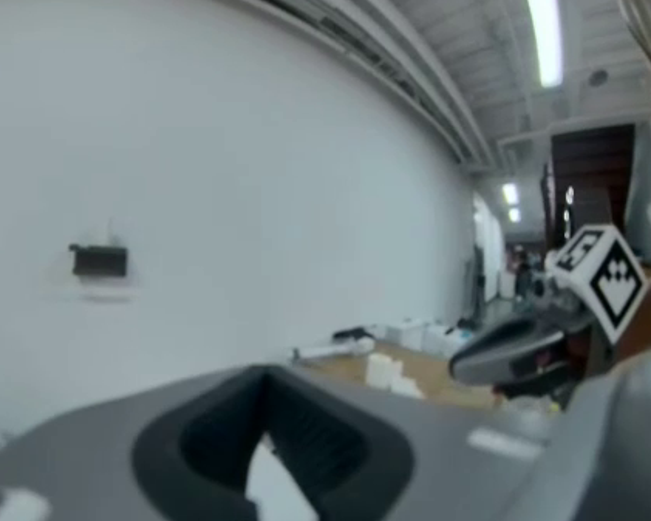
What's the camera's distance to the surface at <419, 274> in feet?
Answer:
Around 6.9 feet.
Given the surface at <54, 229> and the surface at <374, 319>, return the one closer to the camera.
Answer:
The surface at <54, 229>.
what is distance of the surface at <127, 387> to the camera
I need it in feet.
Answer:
Around 1.9 feet.
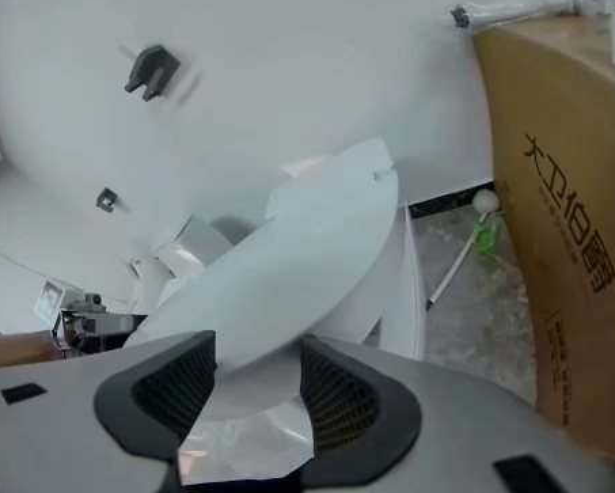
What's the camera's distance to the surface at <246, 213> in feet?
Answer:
Around 3.4 feet.
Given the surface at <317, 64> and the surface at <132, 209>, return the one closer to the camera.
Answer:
The surface at <317, 64>.
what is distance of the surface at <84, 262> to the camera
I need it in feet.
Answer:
Around 4.6 feet.
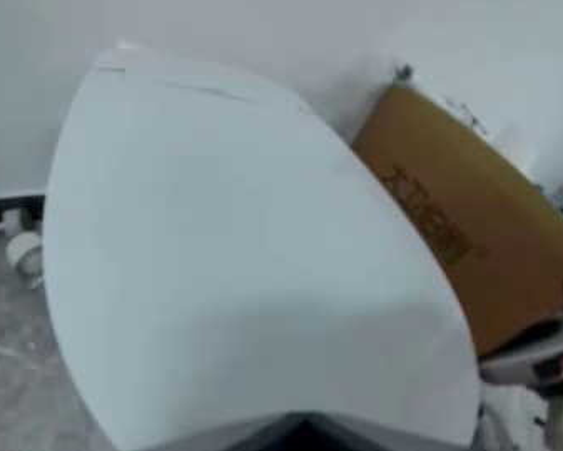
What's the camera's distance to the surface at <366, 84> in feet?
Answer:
Around 2.5 feet.
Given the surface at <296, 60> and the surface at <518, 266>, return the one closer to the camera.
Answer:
The surface at <518, 266>.
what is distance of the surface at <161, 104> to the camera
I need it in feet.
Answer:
Around 0.9 feet.
